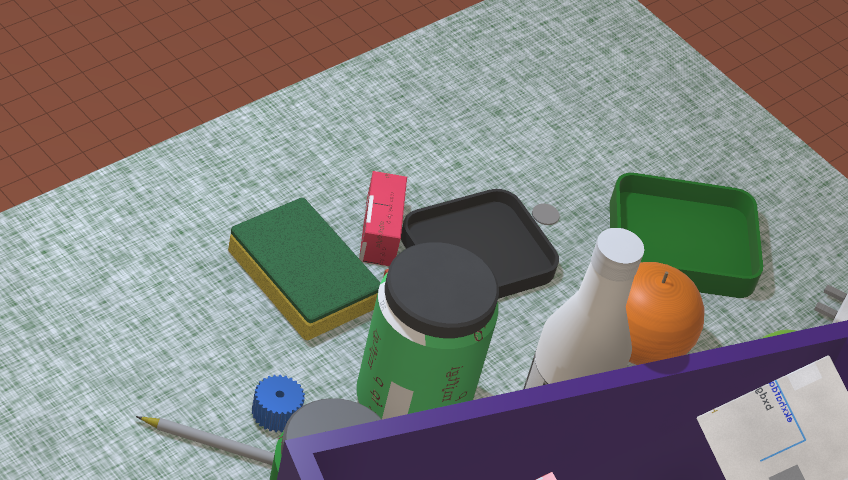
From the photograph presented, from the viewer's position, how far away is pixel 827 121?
3149mm

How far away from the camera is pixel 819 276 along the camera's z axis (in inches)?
64.57

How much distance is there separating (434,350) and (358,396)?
10.6cm

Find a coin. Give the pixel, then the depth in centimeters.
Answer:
[545,214], 163.2 centimeters

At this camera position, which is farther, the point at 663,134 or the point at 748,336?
the point at 663,134

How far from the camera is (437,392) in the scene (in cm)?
141.6

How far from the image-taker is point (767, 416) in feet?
4.090

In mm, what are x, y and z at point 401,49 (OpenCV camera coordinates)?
(-19, -159, 1739)

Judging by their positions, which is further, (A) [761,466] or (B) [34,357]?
(B) [34,357]

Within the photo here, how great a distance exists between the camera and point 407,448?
1261 millimetres

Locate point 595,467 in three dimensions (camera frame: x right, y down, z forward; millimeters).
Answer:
(112, 149, 1365)

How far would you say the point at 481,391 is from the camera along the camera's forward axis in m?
1.502

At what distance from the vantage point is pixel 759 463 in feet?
4.065

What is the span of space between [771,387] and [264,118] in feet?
1.825

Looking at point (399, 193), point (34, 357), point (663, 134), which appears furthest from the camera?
point (663, 134)

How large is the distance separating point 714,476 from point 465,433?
24.4 centimetres

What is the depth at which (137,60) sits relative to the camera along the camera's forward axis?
9.789 feet

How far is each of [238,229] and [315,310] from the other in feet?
0.302
